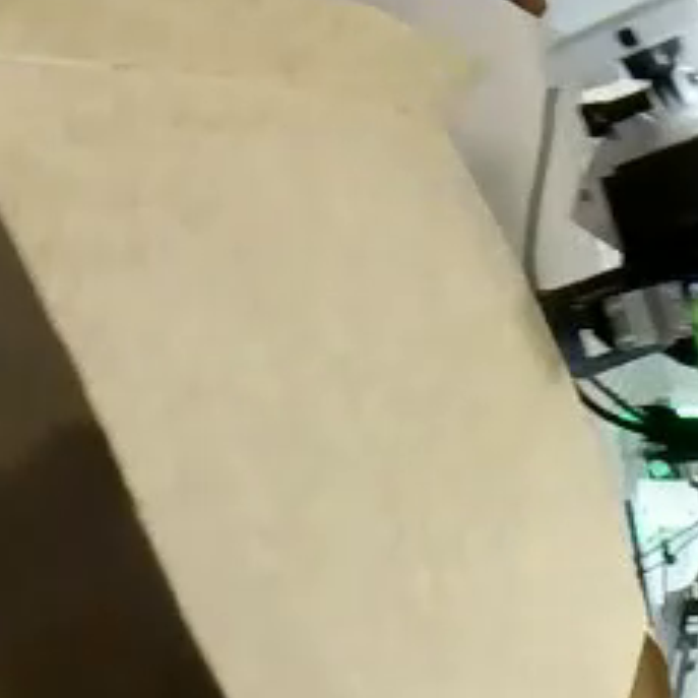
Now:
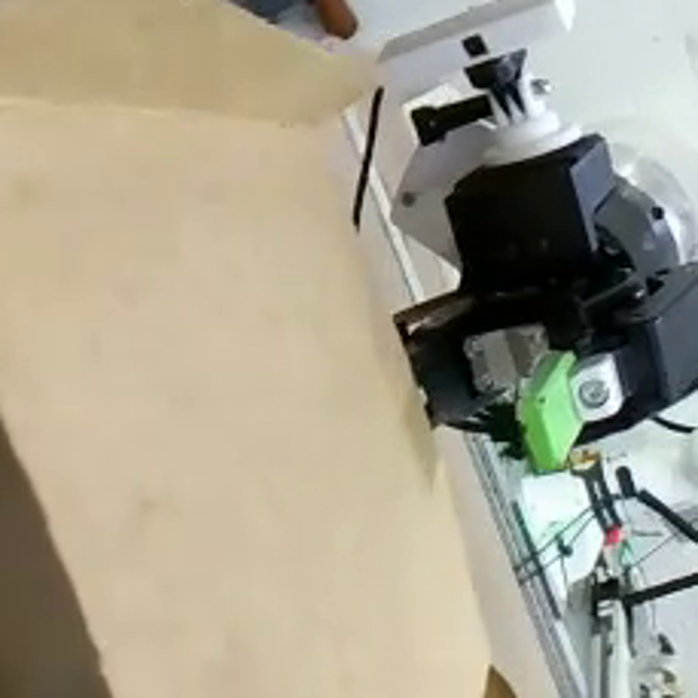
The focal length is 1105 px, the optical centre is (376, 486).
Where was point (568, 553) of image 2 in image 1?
[672, 561]
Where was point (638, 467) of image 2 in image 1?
out of view
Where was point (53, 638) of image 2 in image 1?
hidden
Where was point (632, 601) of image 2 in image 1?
out of view
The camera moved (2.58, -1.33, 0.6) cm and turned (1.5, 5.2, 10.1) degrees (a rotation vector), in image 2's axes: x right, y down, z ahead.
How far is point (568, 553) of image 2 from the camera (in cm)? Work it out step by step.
Same point in image 1: (672, 561)
Lens distortion: too large to triangulate
Depth ≈ 181.5 cm
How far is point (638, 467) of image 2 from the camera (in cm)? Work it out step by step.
Same point in image 1: out of view, so can't triangulate
Depth ≈ 186.7 cm
